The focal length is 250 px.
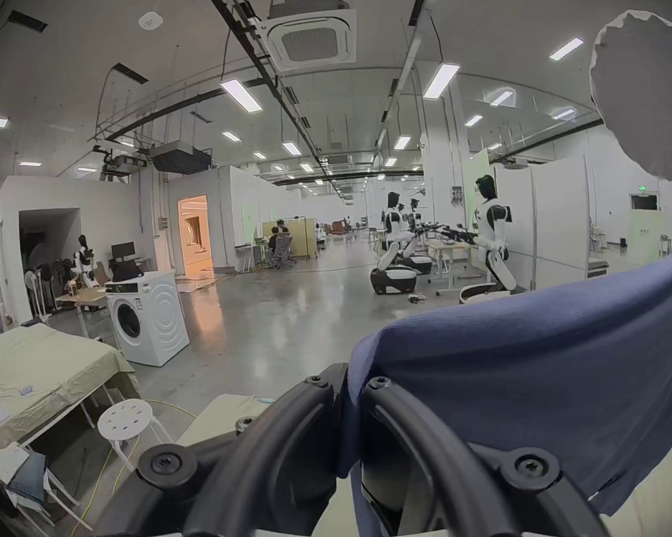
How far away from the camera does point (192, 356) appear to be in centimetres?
221.8

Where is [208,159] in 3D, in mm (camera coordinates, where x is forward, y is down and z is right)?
(6325, -3167, -3839)

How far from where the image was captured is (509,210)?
208.7 cm

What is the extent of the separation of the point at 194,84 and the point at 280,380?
21.767 ft

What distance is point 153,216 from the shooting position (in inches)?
237.29

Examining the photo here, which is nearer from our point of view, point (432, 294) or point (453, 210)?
point (432, 294)

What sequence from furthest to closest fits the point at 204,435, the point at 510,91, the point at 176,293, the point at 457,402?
the point at 510,91, the point at 176,293, the point at 204,435, the point at 457,402

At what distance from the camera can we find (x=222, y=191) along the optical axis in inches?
260.77

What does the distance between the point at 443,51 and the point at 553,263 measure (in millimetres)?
5512

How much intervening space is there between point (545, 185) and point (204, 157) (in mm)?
7878

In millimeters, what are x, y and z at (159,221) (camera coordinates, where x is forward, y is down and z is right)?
(6297, -1364, -5373)

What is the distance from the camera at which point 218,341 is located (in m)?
2.622

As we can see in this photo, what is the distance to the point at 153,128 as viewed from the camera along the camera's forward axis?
523.0cm

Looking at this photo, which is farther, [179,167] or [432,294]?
[179,167]

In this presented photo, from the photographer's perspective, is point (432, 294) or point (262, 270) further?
point (262, 270)

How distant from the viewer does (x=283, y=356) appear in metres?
2.276

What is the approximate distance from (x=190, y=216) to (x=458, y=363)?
28.150 ft

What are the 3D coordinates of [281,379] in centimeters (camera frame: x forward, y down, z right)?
(187.3, 90.5, -44.9)

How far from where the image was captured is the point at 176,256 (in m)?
6.922

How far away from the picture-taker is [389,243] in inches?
152.25

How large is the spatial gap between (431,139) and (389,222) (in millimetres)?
3433

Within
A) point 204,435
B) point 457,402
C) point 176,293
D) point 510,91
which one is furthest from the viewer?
point 510,91

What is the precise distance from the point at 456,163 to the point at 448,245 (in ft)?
10.596
